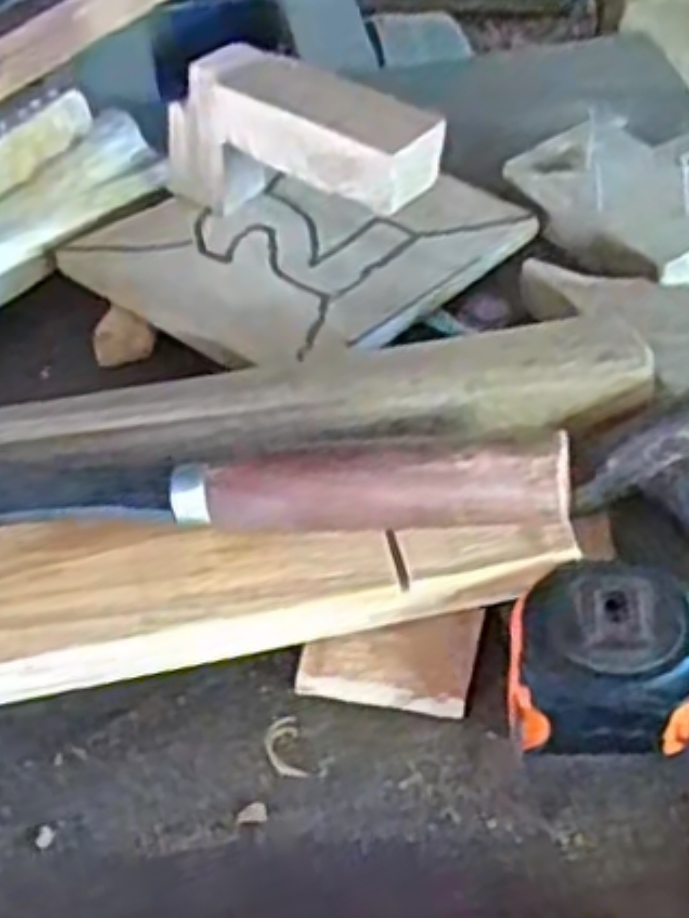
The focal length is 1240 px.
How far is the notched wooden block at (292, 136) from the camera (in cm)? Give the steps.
Edges: (170, 105), (436, 181)
True size ~ 12.5 cm
Size in the image = sqrt((436 - 170)**2 + (181 - 105)**2) = 277 px
Depth = focal length * true size / size in the image = 1240 * 12.5 / 277 = 56.0 cm
